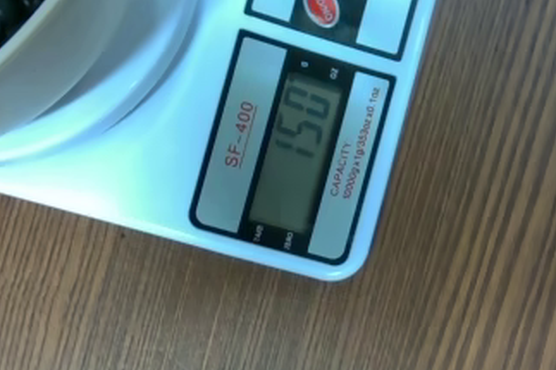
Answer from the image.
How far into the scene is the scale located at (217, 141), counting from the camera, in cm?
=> 18.6 cm
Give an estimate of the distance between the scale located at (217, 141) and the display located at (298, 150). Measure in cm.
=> 2.7 cm
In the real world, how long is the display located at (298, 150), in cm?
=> 5.1 cm
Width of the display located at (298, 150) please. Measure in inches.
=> 0.8 in
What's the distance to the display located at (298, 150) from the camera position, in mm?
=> 188 mm
